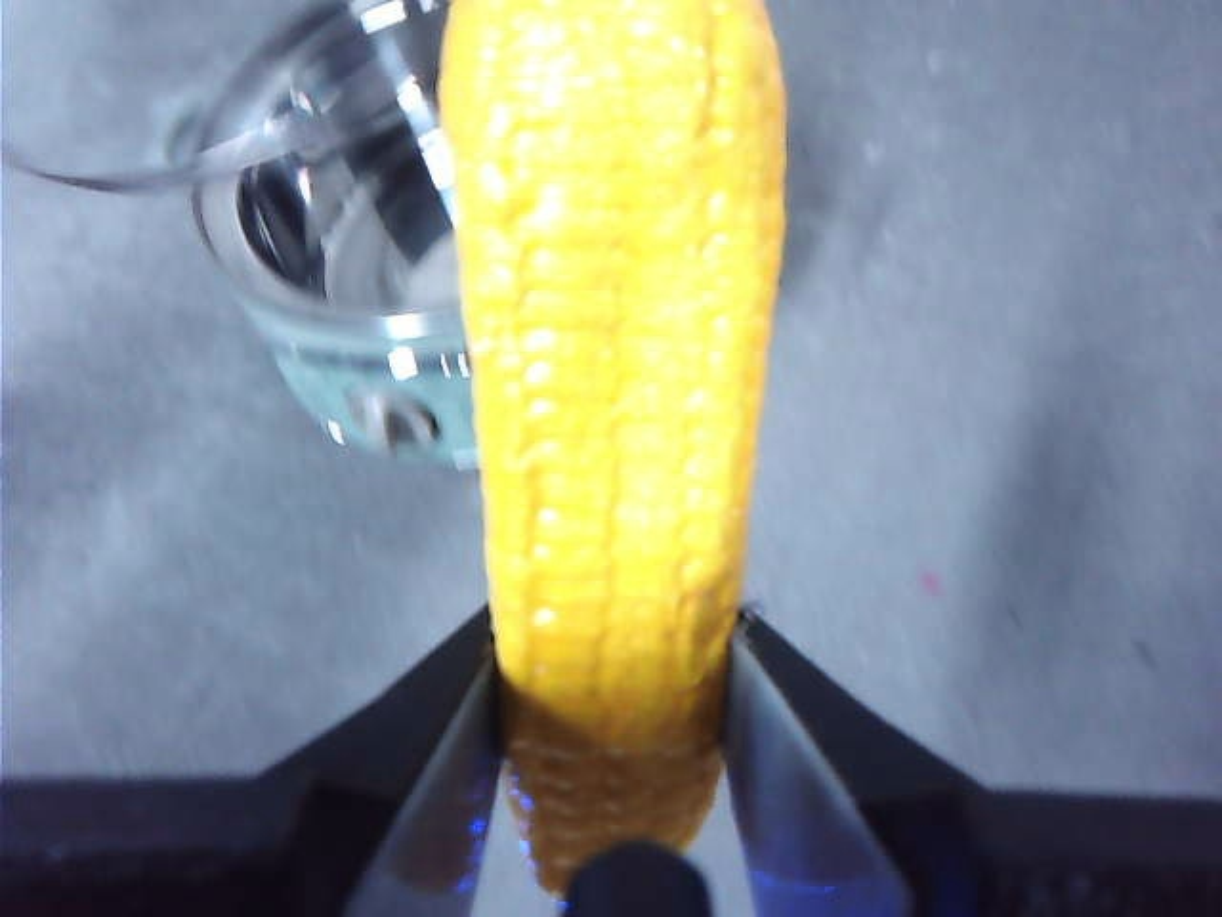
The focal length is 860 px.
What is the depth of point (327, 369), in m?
0.369
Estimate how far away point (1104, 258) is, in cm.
46.4
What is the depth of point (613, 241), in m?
0.087
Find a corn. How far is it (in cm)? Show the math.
Location: (615, 381)
Edges: (480, 450), (755, 450)
Size in pixels = 755 - 480 = 275 px
Actual size ≈ 3.1 cm
Depth = focal length * actual size / size in pixels = 860 * 3.1 / 275 = 9.7 cm
